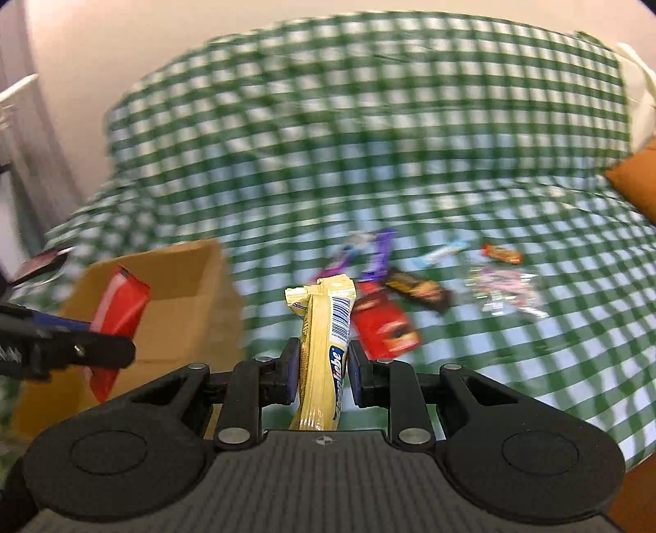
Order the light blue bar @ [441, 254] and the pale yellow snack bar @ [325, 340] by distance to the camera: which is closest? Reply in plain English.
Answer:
Between the light blue bar @ [441, 254] and the pale yellow snack bar @ [325, 340], the lens is nearest to the pale yellow snack bar.
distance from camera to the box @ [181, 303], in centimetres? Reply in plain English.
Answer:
The camera sees the box @ [181, 303] at a depth of 48.3 centimetres.
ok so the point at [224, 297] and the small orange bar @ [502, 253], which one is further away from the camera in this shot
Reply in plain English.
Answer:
As for the point at [224, 297] and the small orange bar @ [502, 253], the farther away is the small orange bar @ [502, 253].
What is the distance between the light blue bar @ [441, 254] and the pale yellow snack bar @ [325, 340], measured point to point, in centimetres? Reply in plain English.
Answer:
A straight line from the light blue bar @ [441, 254] to the pale yellow snack bar @ [325, 340] would be 42.9 centimetres long.
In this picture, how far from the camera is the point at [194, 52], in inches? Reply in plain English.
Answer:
In camera coordinates, the point at [194, 52] has a depth of 20.9 inches.
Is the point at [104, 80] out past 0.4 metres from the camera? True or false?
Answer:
true
